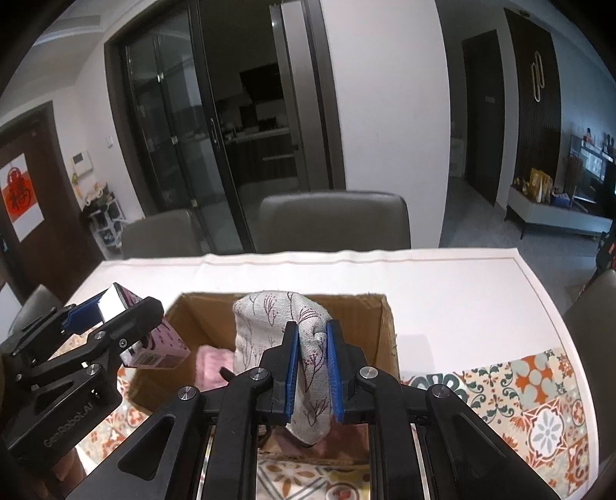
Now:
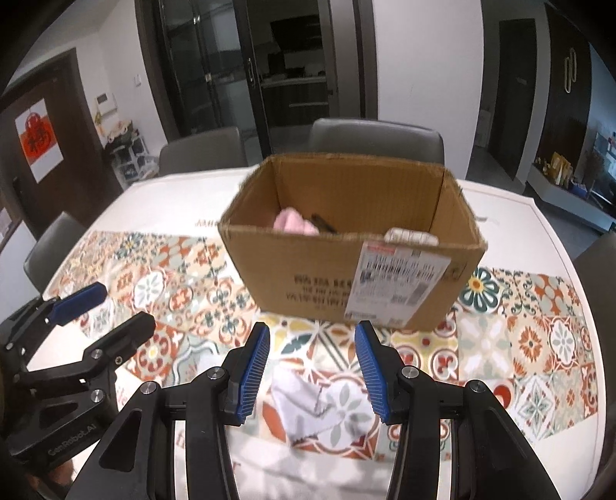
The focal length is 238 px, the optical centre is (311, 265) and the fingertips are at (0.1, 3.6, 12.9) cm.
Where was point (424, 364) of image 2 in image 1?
[363, 499]
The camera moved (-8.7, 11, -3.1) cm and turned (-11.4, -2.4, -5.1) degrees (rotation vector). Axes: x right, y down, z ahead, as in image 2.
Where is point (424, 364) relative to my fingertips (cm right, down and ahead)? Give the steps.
Same point in image 1: (363, 499)
Lens distortion: too large to triangulate
Depth ≈ 23.7 cm
Right of the camera ≈ 13.2 cm
Down from the camera ≈ 11.6 cm
Offset = (right, down, depth) − fingertips = (13.2, 11.6, 23.7) − (0.1, 3.6, 12.9) = (13.1, 8.0, 10.8) cm
Between the fingers? no
